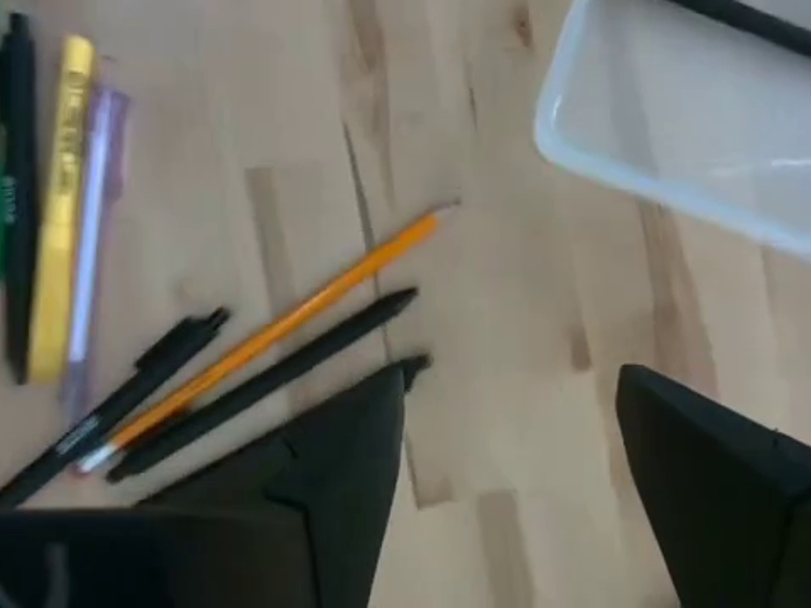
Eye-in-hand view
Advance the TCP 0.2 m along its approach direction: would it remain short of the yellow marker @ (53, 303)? No
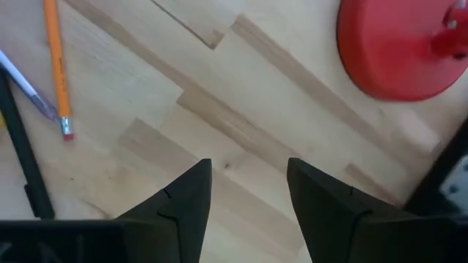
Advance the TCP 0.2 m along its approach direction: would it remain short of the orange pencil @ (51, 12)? No
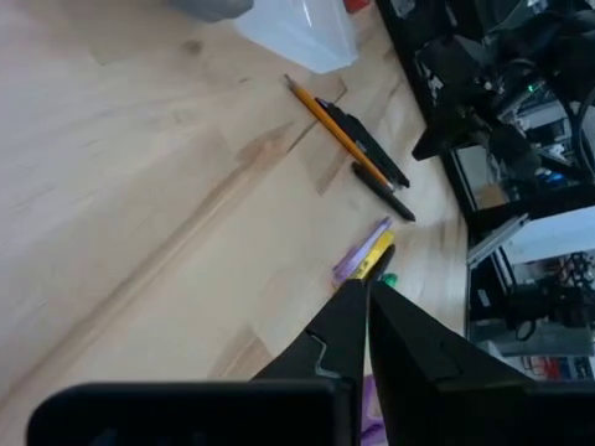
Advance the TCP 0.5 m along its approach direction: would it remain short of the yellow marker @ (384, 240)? No
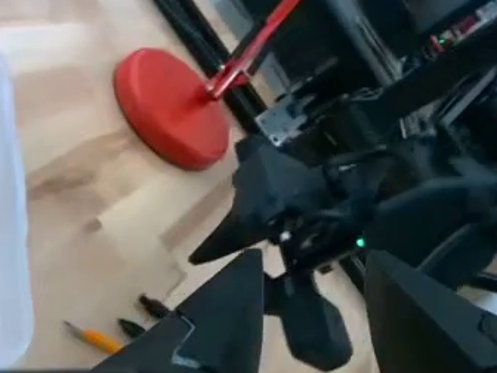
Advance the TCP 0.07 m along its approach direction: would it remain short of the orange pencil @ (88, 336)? Yes
